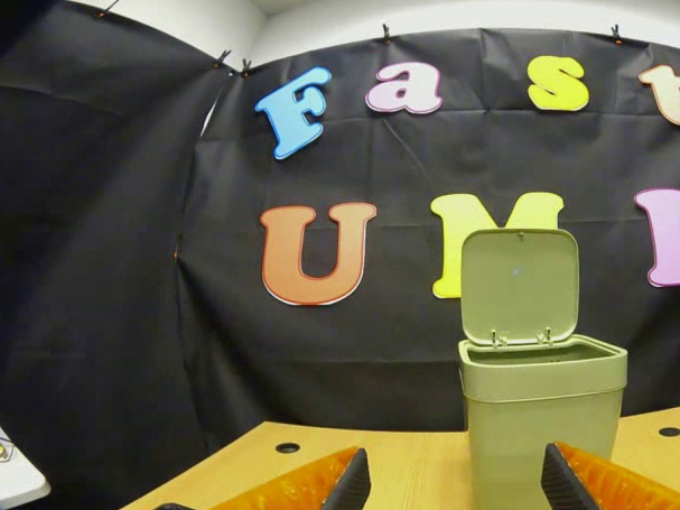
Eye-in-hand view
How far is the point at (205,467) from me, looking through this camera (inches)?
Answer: 20.3 in
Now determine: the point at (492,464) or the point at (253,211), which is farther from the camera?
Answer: the point at (253,211)
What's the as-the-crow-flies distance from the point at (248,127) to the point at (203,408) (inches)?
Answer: 33.5 in
